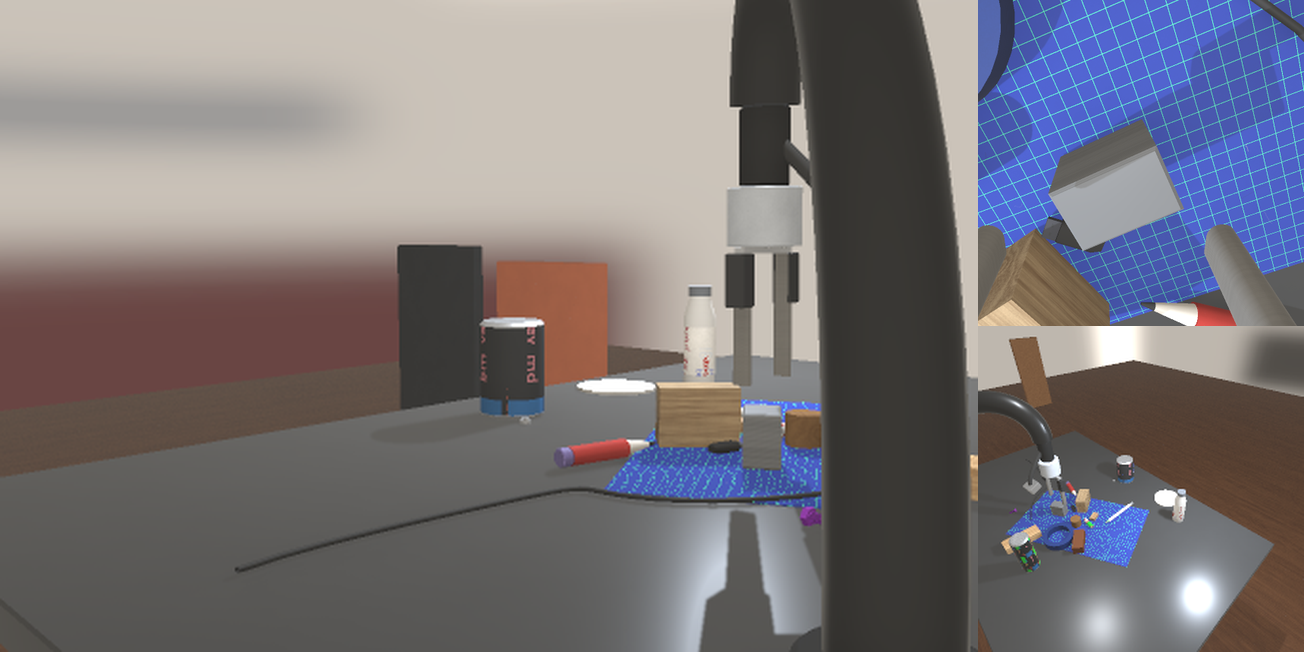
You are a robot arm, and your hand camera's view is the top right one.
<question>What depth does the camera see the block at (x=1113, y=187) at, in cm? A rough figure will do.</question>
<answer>about 13 centimetres</answer>
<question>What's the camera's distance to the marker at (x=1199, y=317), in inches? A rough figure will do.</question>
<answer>about 8 inches</answer>
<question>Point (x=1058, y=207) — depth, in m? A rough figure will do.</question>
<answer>about 0.13 metres</answer>
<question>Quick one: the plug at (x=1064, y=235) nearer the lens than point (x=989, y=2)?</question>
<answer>no</answer>
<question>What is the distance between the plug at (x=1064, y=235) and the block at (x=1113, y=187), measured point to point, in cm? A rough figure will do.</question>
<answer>about 7 centimetres</answer>
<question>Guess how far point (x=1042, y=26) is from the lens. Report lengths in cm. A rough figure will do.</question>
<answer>about 15 centimetres</answer>
